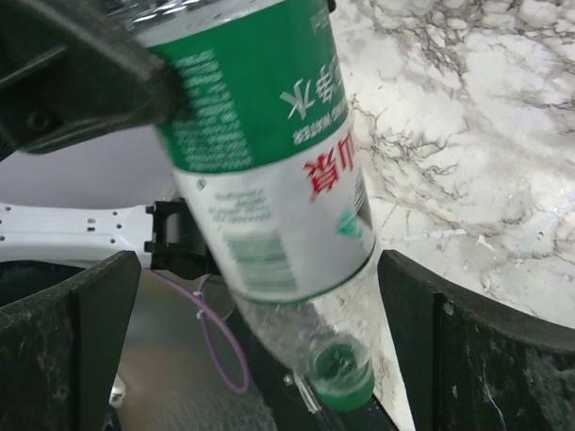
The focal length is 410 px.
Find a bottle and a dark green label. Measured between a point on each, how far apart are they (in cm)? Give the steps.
Bottle: pixel (258, 143), depth ≈ 10.7 cm
Dark green label: pixel (255, 65), depth ≈ 9.7 cm
Gap in the image plane ≈ 1.7 cm
Depth gap = 10.7 − 9.7 = 1.0 cm
Straight-line distance = √(gap in the image plane² + depth gap²) = √(1.7² + 1.0²) = 2.0 cm
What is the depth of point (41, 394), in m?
0.087
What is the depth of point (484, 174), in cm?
36.8
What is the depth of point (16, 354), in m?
0.078
